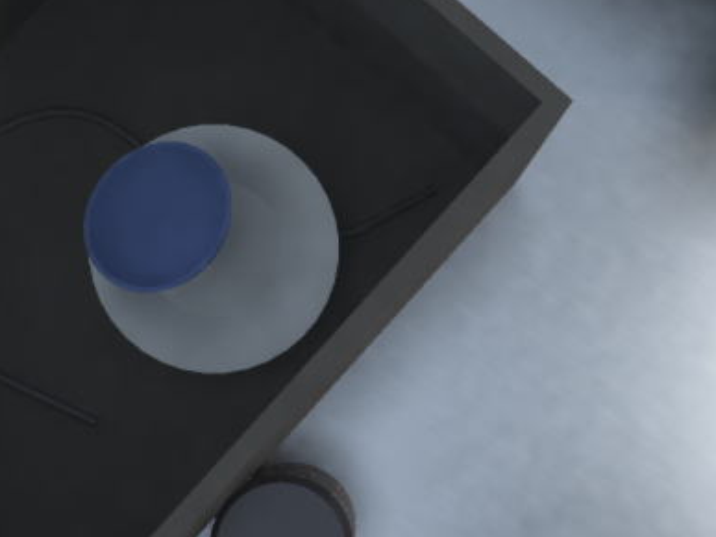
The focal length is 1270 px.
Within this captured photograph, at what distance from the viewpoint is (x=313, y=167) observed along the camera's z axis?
0.773 metres

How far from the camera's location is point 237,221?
0.755m

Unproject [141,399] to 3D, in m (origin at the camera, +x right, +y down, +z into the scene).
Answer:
(-0.130, 0.078, 0.762)

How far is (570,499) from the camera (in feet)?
2.481

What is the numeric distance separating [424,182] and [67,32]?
239 millimetres

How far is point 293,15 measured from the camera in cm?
78.2

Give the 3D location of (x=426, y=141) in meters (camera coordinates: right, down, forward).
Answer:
(0.042, -0.077, 0.774)

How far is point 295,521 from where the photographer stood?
0.648 m

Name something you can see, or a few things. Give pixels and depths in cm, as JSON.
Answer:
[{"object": "bowl", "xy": [158, 217], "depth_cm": 72.8}, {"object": "plate", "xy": [250, 271], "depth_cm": 75.7}]

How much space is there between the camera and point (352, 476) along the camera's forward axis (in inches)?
29.87

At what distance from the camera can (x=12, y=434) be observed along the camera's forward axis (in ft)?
2.495

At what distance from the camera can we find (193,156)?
28.32 inches
